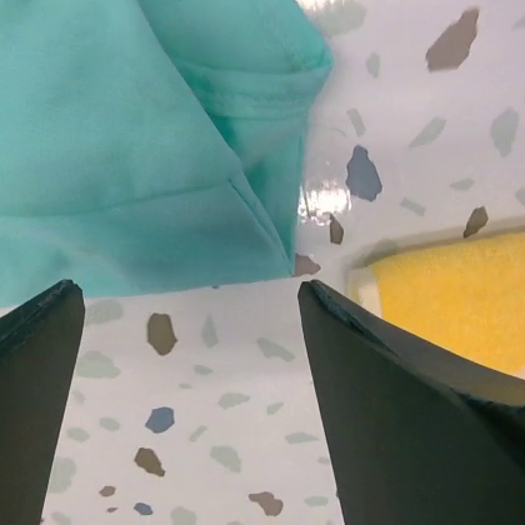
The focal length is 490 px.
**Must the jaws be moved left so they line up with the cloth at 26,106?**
yes

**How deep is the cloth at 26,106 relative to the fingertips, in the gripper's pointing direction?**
Roughly 65 mm ahead of the tips.

